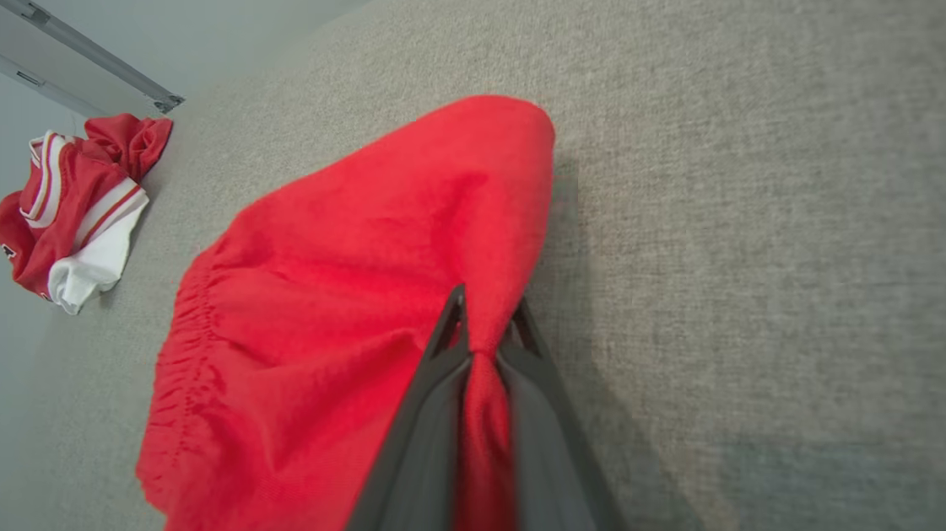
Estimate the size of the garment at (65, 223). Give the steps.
Actual size ≈ 16.3 cm
Edges: (39, 294), (105, 118)
Apparent size = √((105 - 39)² + (294 - 118)²) = 188 px
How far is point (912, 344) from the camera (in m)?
0.081
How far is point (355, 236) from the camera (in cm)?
14.2
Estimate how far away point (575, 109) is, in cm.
14.2
